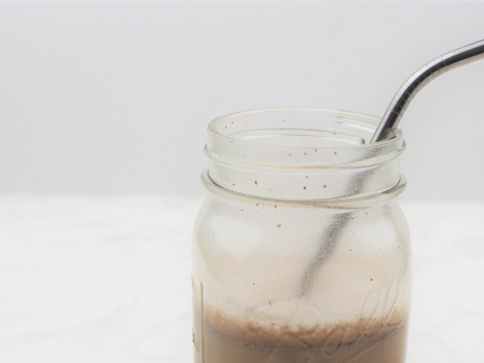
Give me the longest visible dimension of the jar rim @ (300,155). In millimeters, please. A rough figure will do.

about 68mm

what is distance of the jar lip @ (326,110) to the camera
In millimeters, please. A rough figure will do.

about 486mm

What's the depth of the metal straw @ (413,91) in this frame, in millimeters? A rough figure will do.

about 446mm

